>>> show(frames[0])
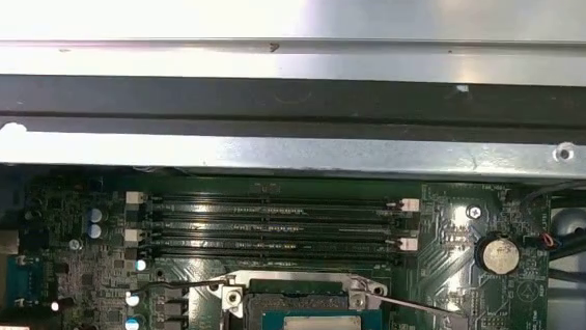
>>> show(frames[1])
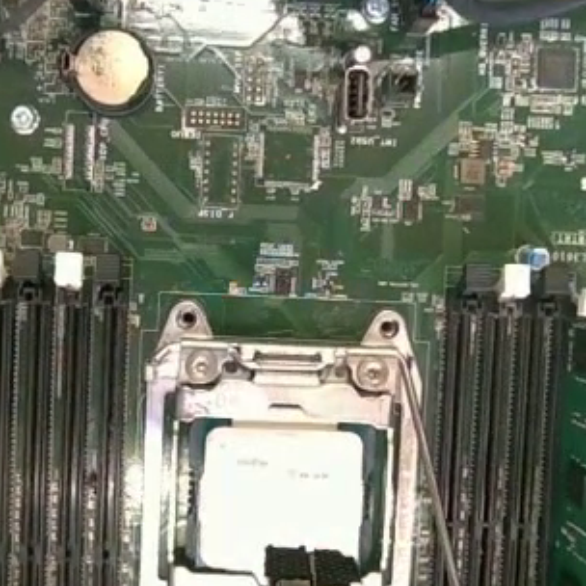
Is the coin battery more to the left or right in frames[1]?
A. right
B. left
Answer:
B. left
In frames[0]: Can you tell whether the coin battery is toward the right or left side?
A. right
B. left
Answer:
A. right
